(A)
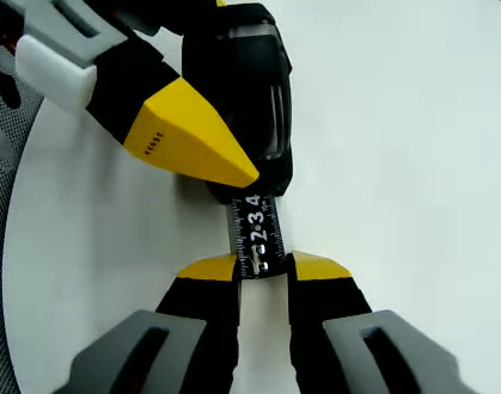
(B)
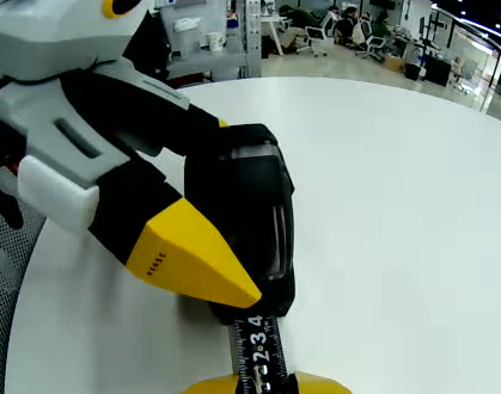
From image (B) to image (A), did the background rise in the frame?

yes

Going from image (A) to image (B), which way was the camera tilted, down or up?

up

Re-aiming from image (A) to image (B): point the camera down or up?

up

